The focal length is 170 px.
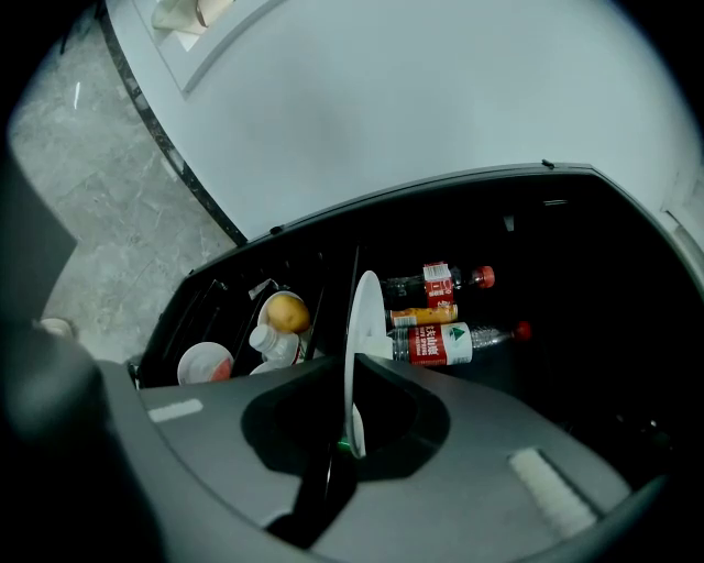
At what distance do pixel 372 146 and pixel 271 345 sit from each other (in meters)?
0.485

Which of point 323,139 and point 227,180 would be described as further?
point 227,180

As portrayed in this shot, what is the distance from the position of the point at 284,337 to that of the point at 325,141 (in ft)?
1.529

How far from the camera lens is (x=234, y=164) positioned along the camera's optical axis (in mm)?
409

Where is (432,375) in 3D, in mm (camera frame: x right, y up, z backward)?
(39, -48, -69)

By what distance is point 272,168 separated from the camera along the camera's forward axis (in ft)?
1.389

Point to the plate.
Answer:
[362, 320]

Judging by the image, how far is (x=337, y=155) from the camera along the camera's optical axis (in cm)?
38.5

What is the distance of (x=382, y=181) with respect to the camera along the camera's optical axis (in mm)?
425

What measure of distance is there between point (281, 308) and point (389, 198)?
23.5 centimetres

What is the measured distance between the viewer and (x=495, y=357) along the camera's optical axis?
19.9 cm

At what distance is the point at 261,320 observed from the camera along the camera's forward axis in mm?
258

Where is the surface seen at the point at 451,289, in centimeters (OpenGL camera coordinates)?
(11.7, -1.4, -18.1)

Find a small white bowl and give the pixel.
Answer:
(206, 364)

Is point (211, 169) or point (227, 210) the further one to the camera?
point (227, 210)

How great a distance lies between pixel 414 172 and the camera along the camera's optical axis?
389mm

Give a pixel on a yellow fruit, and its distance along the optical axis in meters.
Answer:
(284, 313), 0.264 meters

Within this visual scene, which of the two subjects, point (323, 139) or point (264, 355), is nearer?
point (264, 355)

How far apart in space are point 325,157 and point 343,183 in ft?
0.288

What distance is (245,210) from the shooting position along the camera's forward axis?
1.781ft
